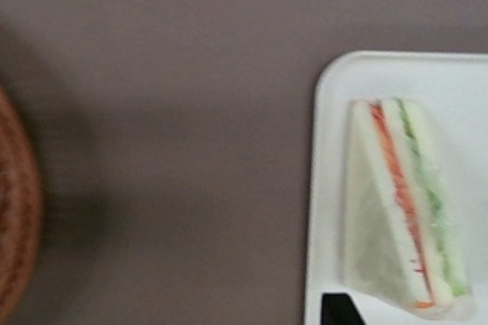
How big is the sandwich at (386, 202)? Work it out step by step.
True span ≈ 16.0 cm
Endpoints: (361, 101), (414, 311)
Apparent span = √((414 − 361)² + (311 − 101)²) = 217 px
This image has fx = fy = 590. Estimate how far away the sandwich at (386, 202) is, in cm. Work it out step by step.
Distance from the camera = focal length × true span ÷ apparent span = 590 × 16.0 ÷ 217 = 43.5 cm
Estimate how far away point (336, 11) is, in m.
0.424
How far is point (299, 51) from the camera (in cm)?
43.1
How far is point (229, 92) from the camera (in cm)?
44.0
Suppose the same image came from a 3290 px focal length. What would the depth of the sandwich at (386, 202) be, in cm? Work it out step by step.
Distance from the camera = focal length × true span ÷ apparent span = 3290 × 16.0 ÷ 217 = 242.6 cm
